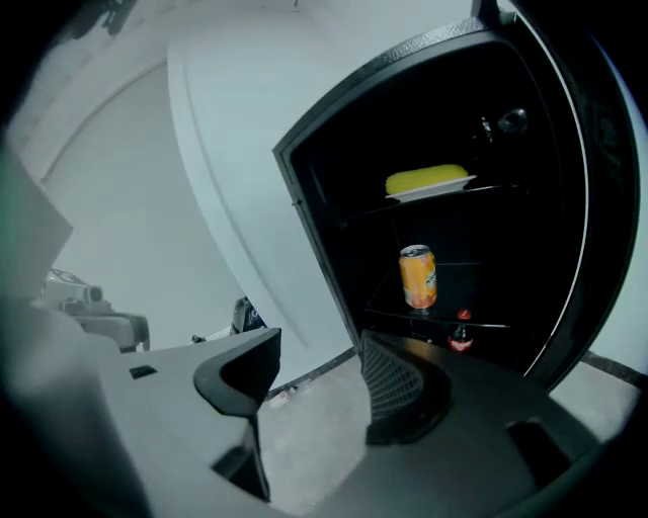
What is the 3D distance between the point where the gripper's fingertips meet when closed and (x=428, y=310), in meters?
0.272

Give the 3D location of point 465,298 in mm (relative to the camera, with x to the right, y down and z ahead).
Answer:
(292, 87, 247)

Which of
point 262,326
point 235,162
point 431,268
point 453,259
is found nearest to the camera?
point 431,268

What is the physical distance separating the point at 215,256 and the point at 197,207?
0.982ft

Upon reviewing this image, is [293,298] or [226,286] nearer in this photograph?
[293,298]

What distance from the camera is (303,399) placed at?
2.431 feet

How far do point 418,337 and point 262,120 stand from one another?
3.793 ft

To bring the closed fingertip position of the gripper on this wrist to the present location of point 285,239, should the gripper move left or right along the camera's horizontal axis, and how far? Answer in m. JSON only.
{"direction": "left", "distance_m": 0.164}

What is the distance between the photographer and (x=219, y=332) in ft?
2.774

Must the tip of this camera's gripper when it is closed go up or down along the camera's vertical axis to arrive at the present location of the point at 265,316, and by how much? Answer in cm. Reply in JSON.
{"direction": "down", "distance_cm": 22.7}

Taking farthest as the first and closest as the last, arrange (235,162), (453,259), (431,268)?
(235,162), (453,259), (431,268)

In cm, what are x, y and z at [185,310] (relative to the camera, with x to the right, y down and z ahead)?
(-88.7, 33.6, 74.9)

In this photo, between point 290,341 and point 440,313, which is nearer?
point 440,313

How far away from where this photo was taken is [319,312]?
75.8 centimetres

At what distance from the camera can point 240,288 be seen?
0.858 metres

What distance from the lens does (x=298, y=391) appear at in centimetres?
79.6

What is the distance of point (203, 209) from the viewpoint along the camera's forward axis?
0.515m

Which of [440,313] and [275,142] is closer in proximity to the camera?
[440,313]

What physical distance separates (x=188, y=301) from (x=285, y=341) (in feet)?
2.174

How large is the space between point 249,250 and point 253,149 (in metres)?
0.430

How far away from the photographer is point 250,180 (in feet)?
1.815

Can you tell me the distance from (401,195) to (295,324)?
2.353ft

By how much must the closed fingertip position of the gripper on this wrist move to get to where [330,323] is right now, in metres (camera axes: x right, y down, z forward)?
(0.038, 0.305, 0.686)

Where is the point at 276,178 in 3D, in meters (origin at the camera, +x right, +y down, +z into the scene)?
(-0.200, -0.329, 0.581)

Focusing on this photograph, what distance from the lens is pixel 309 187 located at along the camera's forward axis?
25.0 centimetres

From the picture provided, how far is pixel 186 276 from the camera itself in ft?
2.399

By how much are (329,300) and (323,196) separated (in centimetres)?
59.5
